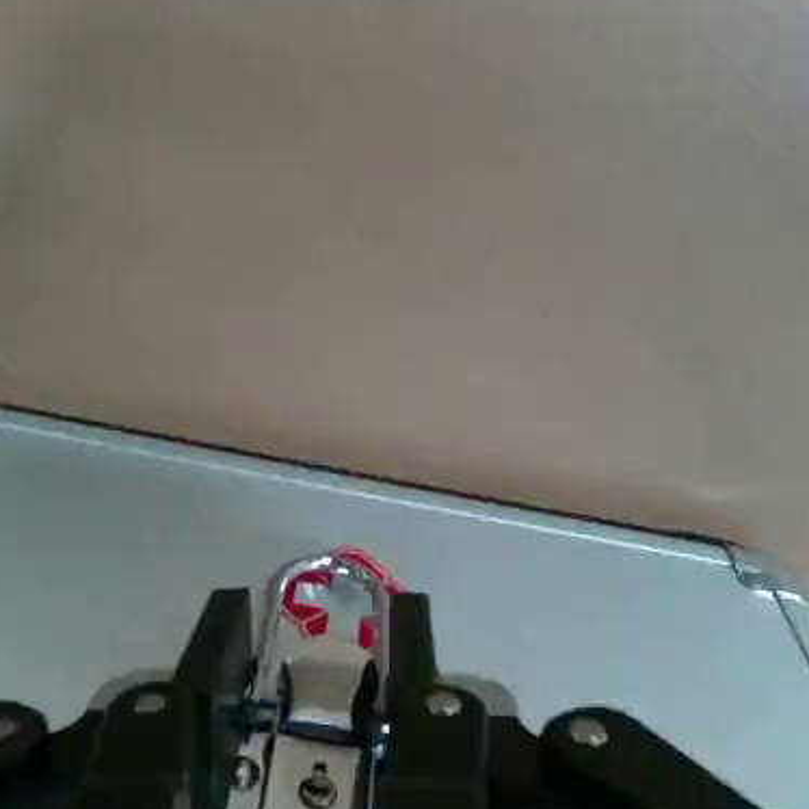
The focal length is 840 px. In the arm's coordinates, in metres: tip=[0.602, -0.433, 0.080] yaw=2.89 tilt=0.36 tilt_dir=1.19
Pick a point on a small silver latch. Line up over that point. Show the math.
Small silver latch: pixel (312, 786)
Going straight down, the gripper lands at: (355, 410)
Gap right in the picture ≈ 0.000 m
Gap up in the picture ≈ -0.010 m
Picture right, in the arm's axes = (cos(yaw), sin(yaw)) = (cos(2.89), sin(2.89)) = (-0.969, 0.249)
Picture up, in the arm's axes = (-sin(yaw), cos(yaw)) = (-0.249, -0.969)
Move = gap right * picture right + gap up * picture up = 0.000 * (-0.969, 0.249) + (-0.010) * (-0.249, -0.969) = (0.002, 0.010) m
New position = tip + move = (0.602, -0.433) + (0.002, 0.010) = (0.604, -0.423) m
Length of the move = sqrt(0.002^2 + 0.010^2) = 0.010 m
Lined up to begin with (within 0.02 m)? 0.010 < 0.02, so yes
